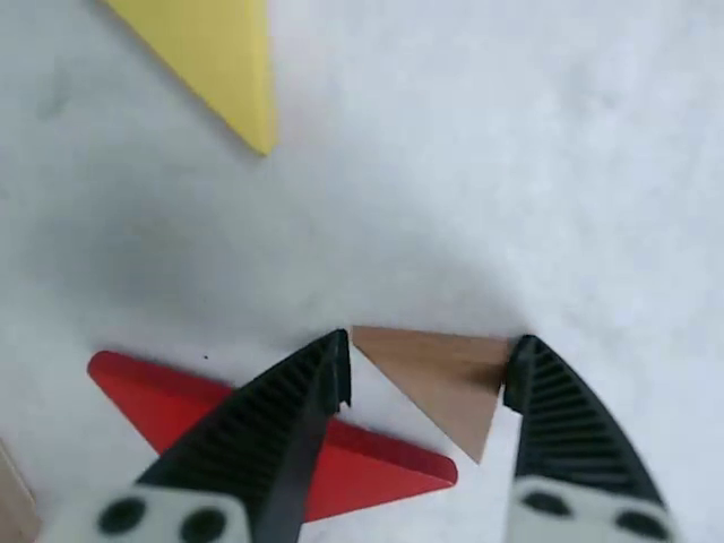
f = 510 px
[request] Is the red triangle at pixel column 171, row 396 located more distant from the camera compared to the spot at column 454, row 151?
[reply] Yes.
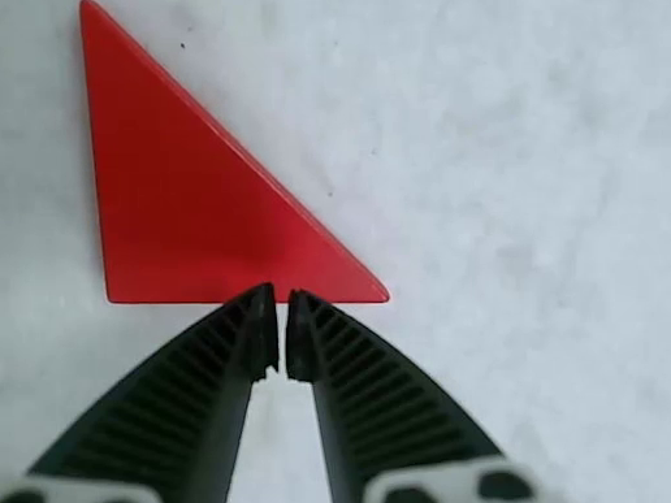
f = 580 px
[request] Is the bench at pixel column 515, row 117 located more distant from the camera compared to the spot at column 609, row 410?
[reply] No.
